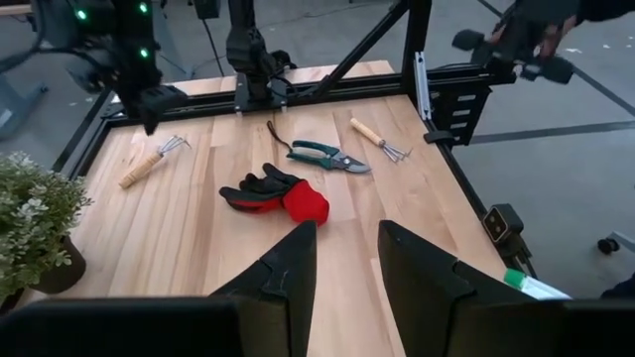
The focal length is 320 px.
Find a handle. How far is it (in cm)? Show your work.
Pixel: (135, 175)
Edge pixels: (121, 187), (160, 154)
Size in pixels = √((160 − 121)² + (187 − 154)²) = 51 px
Real size ≈ 9.5 cm
Depth = focal length × real size / size in pixels = 320 × 9.5 / 51 = 59.6 cm
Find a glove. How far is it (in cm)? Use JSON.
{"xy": [279, 191], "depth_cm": 53.0}
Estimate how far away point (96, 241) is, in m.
0.536
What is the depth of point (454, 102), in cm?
82.9
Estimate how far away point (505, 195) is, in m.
1.651
